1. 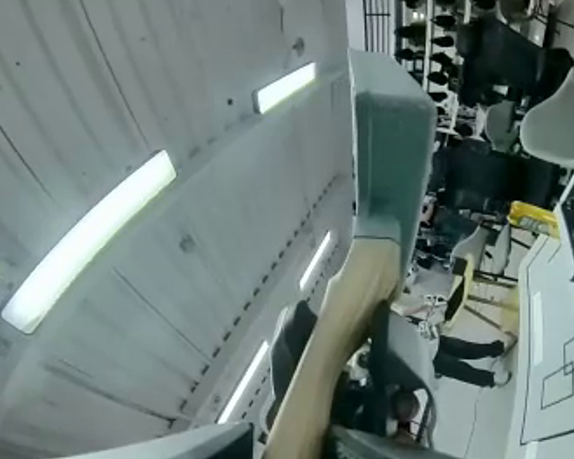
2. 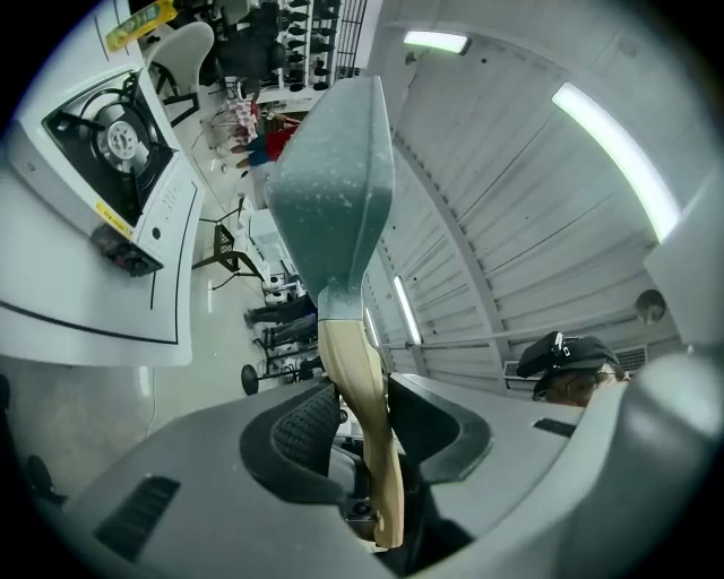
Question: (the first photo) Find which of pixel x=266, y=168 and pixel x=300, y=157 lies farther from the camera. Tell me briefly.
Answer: Probably pixel x=300, y=157.

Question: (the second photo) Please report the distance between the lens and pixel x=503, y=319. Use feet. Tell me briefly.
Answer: The depth is 5.0 ft.

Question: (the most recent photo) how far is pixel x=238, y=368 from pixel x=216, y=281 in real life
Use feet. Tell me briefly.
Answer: About 3.6 ft apart.

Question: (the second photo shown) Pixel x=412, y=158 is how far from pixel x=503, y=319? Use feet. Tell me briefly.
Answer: Approximately 8.4 ft.

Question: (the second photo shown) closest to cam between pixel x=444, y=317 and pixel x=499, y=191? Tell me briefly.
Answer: Pixel x=499, y=191 is closest.

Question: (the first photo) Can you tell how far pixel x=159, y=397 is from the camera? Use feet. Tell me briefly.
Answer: Its depth is about 6.8 ft.

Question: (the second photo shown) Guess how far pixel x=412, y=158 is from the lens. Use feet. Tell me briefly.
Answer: Pixel x=412, y=158 sits about 7.2 ft away.

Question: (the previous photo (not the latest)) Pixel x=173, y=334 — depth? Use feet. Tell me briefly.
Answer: 7.2 ft or so.

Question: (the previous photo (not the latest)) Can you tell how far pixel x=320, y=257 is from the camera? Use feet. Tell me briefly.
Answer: Depth: 13.6 ft.

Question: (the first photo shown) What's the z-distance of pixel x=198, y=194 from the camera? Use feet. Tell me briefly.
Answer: Looks like 7.5 ft.

